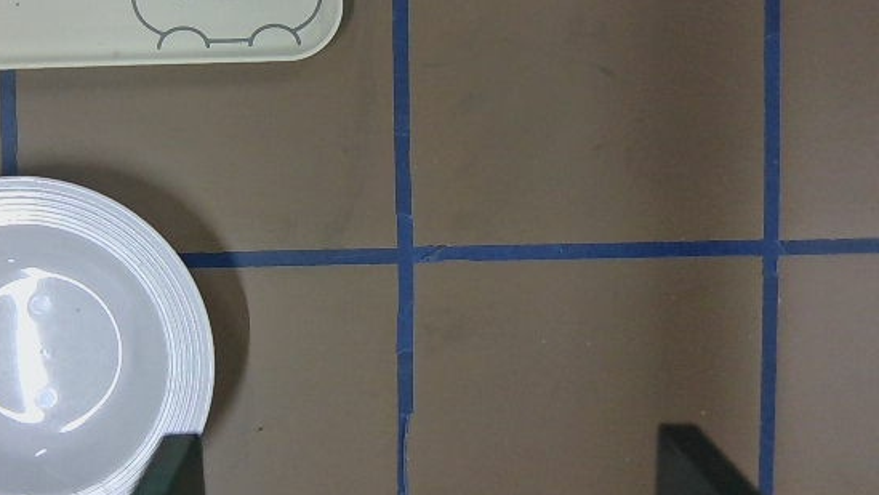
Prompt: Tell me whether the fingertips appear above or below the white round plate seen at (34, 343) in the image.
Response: below

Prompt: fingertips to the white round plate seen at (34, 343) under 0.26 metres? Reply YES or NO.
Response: NO

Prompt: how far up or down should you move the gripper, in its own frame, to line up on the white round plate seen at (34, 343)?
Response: 0.080 metres down

